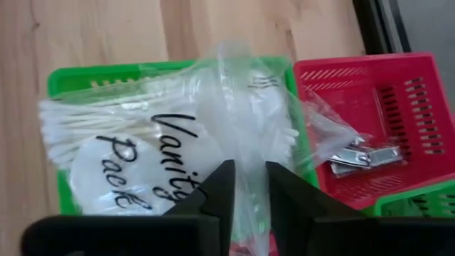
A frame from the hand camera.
Horizontally, the gripper falls on this side of the red bin located at (x=384, y=121) in the photo: left
Looking at the gripper, you'd find the thin silver sachet located at (x=362, y=158) off to the right in this shot.
